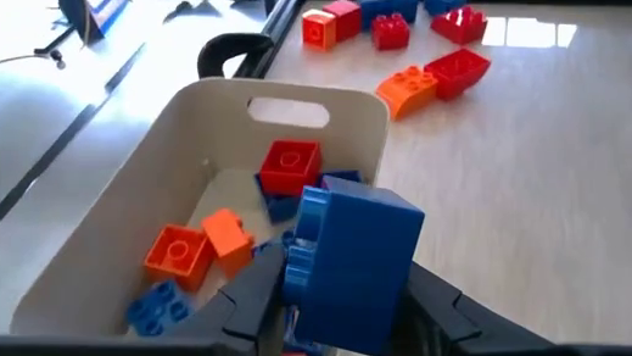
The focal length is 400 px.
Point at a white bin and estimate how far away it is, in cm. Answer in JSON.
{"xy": [183, 178], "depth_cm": 27.7}
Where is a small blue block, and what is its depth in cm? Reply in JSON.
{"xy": [158, 309], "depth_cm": 22.0}
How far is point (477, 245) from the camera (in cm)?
25.4
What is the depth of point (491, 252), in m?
0.250
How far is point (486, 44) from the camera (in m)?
0.398
